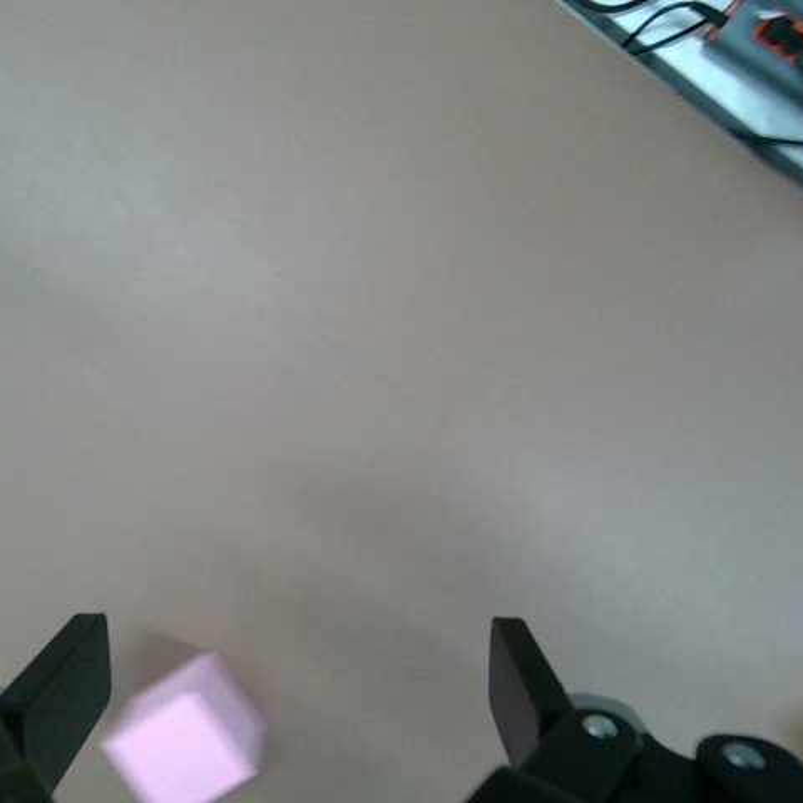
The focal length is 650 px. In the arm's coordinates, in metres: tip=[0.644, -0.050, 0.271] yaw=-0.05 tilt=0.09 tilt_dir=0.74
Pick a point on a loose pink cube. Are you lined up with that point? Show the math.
Loose pink cube: pixel (183, 736)
Where the gripper would land: (300, 490)
Error right in the image ≈ -0.073 m
Error up in the image ≈ -0.138 m
Image right, in the arm's axes = (cos(yaw), sin(yaw)) = (cos(-0.05), sin(-0.05)) = (0.999, -0.050)
Image up, in the arm's axes = (-sin(yaw), cos(yaw)) = (0.050, 0.999)
Move = error right × image right + error up × image up = -0.073 × (0.999, -0.050) + (-0.138) × (0.050, 0.999) = (-0.080, -0.134) m
Target = tip + move = (0.644, -0.050) + (-0.080, -0.134) = (0.564, -0.184) m
Length of the move = √((-0.080)² + (-0.134)²) = 0.156 m
Lined up (within 0.02 m)? 0.156 ≥ 0.02, so no
